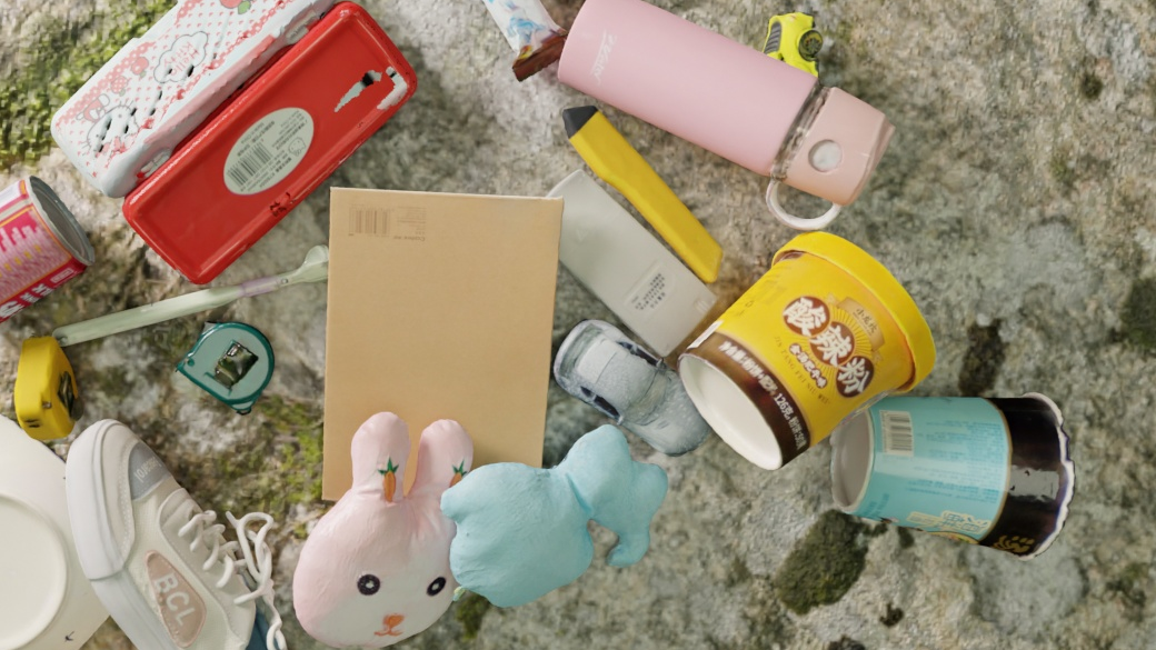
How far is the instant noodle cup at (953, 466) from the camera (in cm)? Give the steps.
Endpoints: (830, 475), (1074, 475)
Actual size ≈ 16.2 cm
Size in the image = 1074 − 830 = 244 px
Focal length ≈ 1020 px
Distance = focal length × actual size / size in the image = 1020 × 16.2 / 244 = 67.7 cm
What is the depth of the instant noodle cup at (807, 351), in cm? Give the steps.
Endpoints: (716, 434), (893, 276)
Actual size ≈ 15.0 cm
Size in the image = √((893 − 716)² + (434 − 276)²) = 237 px
Distance = focal length × actual size / size in the image = 1020 × 15.0 / 237 = 64.6 cm
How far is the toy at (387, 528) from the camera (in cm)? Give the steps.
Endpoints: (379, 412), (379, 648)
Actual size ≈ 15.3 cm
Size in the image = 648 − 412 = 236 px
Distance = focal length × actual size / size in the image = 1020 × 15.3 / 236 = 66.1 cm
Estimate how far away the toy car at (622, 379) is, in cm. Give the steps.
Endpoints: (562, 342), (708, 436)
Actual size ≈ 11.7 cm
Size in the image = √((708 − 562)² + (436 − 342)²) = 174 px
Distance = focal length × actual size / size in the image = 1020 × 11.7 / 174 = 68.6 cm
